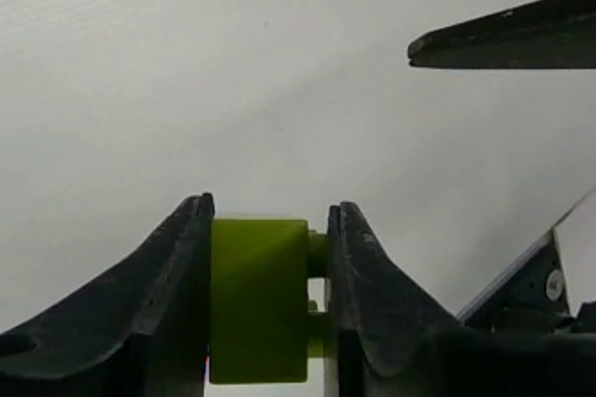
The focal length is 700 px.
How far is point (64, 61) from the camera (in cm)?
35.4
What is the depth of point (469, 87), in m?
0.568
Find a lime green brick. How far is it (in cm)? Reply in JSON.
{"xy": [256, 323], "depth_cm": 12.8}
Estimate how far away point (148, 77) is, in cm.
38.5
